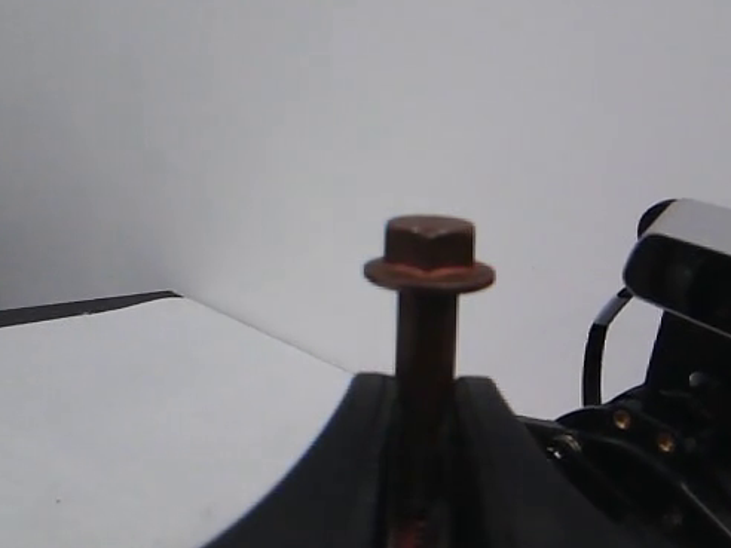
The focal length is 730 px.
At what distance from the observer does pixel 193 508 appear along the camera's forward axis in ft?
1.57

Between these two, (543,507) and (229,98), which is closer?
(543,507)

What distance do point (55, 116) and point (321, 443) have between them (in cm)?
96.7

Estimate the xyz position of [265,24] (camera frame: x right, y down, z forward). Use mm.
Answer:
(-111, -278, 812)

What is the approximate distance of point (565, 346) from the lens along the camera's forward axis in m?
0.73

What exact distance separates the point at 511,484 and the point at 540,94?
665 mm

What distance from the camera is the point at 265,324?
34.39 inches

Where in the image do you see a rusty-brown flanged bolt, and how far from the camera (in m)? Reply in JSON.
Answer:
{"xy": [430, 302], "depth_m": 0.110}

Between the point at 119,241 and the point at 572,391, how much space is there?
0.58 m

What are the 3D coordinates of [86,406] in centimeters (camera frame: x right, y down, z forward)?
(-20.8, 9.8, 57.2)

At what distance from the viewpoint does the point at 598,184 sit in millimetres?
693

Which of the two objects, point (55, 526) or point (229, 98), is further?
point (229, 98)

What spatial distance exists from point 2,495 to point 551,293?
0.50 meters

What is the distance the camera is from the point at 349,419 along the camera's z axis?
101mm

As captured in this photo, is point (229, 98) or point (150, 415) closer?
point (150, 415)

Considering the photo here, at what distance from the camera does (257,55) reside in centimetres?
82.4

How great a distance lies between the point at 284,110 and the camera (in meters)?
0.82

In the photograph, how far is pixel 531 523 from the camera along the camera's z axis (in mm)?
77
